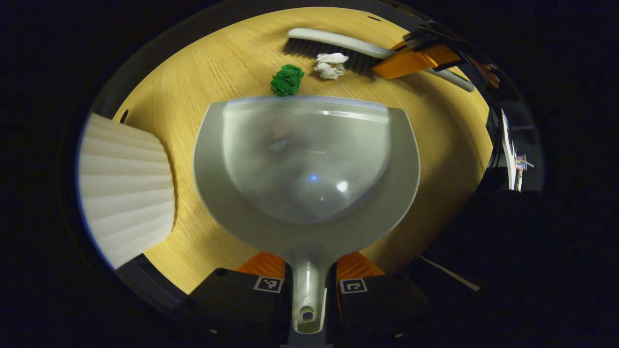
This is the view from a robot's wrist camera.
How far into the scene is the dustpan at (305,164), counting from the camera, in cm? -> The dustpan at (305,164) sits about 14.5 cm away.
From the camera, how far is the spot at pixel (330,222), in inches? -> 5.5 in.
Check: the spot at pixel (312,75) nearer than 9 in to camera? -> yes
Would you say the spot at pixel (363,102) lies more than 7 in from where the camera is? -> no
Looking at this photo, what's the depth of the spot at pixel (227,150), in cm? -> That's 13.7 cm.
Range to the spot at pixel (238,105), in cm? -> 13.1 cm or so.
